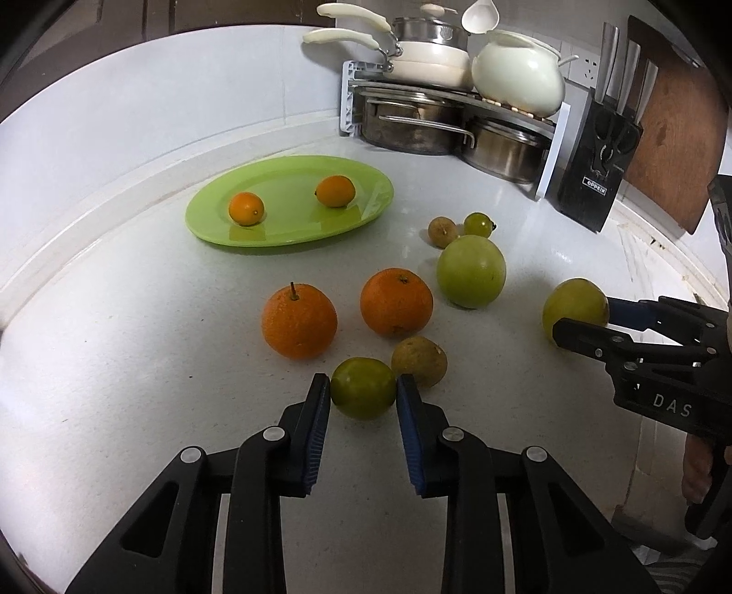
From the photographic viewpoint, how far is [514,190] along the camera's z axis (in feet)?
1.213

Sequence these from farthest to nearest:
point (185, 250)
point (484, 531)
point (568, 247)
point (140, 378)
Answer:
point (568, 247)
point (185, 250)
point (140, 378)
point (484, 531)

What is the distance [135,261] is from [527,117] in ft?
1.688

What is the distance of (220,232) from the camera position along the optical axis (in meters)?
0.209

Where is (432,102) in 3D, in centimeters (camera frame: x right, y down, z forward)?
(11.1, -33.4, 35.0)

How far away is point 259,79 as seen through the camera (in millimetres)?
310

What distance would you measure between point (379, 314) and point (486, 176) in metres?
0.386

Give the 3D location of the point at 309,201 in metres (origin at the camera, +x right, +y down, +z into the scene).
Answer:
(-0.056, -0.112, 0.272)

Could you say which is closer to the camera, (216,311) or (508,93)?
(216,311)

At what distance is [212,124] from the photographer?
12.07 inches

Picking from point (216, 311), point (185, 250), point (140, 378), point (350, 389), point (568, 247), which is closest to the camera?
point (350, 389)

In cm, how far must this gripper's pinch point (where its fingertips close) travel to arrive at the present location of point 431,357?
3.5

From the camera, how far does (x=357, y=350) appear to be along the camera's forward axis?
0.528 ft

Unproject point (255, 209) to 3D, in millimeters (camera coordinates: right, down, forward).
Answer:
(-95, -89, 224)

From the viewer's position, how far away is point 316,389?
0.327 feet

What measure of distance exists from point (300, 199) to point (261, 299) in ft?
0.465

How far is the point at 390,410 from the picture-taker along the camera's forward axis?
0.137m

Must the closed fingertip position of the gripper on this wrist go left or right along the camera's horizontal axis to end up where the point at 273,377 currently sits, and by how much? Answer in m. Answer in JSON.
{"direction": "left", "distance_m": 0.049}

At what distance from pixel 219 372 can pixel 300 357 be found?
0.052 metres

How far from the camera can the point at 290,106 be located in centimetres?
38.8

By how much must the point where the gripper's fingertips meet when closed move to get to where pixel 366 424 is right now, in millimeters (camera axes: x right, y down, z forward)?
(2, 22, 1)

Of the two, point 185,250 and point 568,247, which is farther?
point 568,247

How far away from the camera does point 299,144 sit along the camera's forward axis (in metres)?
0.440

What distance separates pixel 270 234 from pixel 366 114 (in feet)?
1.206

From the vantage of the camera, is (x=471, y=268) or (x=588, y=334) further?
(x=471, y=268)

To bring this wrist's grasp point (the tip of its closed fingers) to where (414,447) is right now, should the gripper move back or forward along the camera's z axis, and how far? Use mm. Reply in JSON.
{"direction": "back", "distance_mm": 55}

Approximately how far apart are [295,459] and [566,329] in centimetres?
15.3
